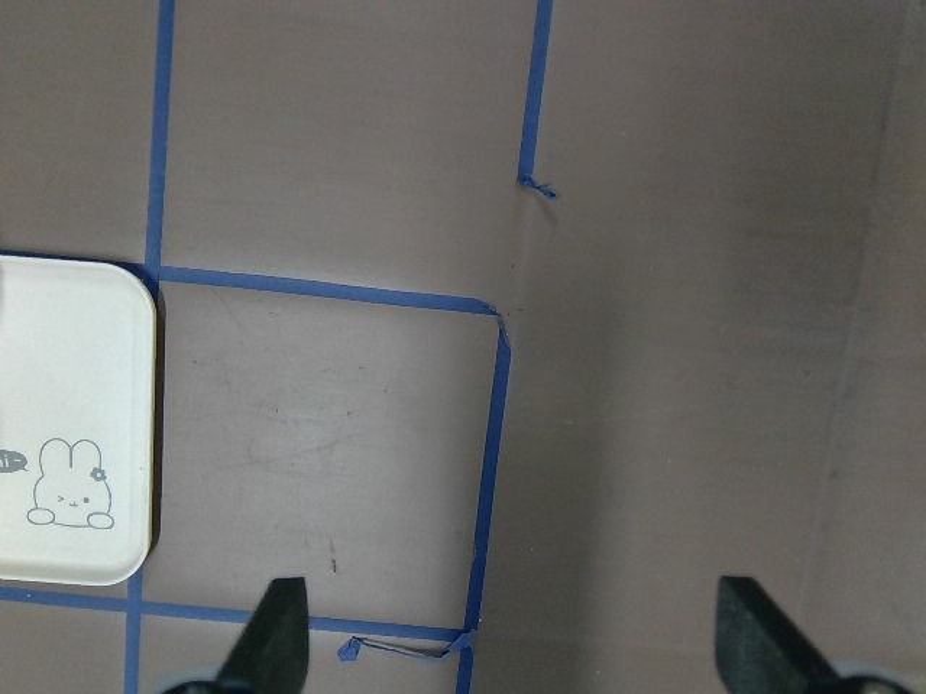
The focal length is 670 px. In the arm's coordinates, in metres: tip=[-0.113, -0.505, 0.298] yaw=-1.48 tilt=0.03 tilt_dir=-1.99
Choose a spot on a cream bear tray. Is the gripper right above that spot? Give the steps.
Cream bear tray: pixel (75, 318)
Going straight down, the gripper lands at: (475, 380)
Offset right in the picture: about -0.268 m
Offset up in the picture: about 0.045 m
Picture right, in the arm's axes = (cos(yaw), sin(yaw)) = (cos(-1.48), sin(-1.48)) = (0.091, -0.996)
Picture up, in the arm's axes = (-sin(yaw), cos(yaw)) = (0.996, 0.091)
Move = offset right * picture right + offset up * picture up = -0.268 * (0.091, -0.996) + 0.045 * (0.996, 0.091) = (0.020, 0.271) m
Goal = tip + move = (-0.113, -0.505) + (0.020, 0.271) = (-0.093, -0.234) m
Length of the move = sqrt(0.020^2 + 0.271^2) = 0.272 m
Lined up (within 0.02 m)? 0.272 >= 0.02, so no
